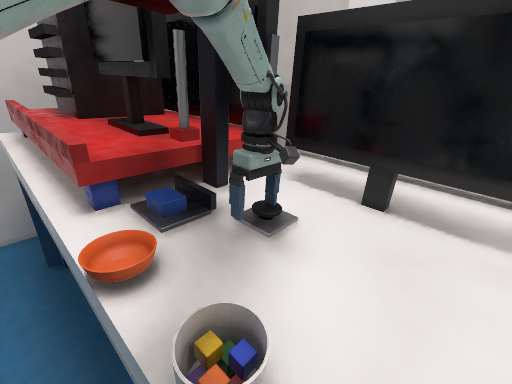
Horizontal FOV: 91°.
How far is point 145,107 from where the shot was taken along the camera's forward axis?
1.184 meters

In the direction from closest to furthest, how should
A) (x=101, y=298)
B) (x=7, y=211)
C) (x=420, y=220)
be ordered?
(x=101, y=298) → (x=420, y=220) → (x=7, y=211)

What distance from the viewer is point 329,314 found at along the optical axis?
14.00 inches

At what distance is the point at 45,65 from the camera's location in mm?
1510

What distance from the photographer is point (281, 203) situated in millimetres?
675

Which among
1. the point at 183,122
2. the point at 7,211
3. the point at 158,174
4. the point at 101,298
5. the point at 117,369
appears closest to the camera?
the point at 101,298

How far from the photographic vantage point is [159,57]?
66.7 centimetres

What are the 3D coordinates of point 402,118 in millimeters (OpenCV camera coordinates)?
(323, -162, 556)

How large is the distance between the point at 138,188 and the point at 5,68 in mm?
1422

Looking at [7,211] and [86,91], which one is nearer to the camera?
[86,91]

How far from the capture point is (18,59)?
142.1 cm

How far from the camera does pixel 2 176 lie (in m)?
1.522

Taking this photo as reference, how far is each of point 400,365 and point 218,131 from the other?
0.595m

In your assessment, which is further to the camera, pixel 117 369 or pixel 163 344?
pixel 117 369

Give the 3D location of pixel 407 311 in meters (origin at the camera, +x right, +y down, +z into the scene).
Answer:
(0.221, 0.174, 0.368)

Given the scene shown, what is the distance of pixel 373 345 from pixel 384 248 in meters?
0.237

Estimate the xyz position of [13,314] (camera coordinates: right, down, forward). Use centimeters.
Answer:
(-113.3, 57.2, 118.0)

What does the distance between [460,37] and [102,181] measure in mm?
769

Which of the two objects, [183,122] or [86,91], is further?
[86,91]

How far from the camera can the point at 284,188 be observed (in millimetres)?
773

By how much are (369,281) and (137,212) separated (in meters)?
0.497

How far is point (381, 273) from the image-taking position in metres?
0.440

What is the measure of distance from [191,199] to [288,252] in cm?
29.3
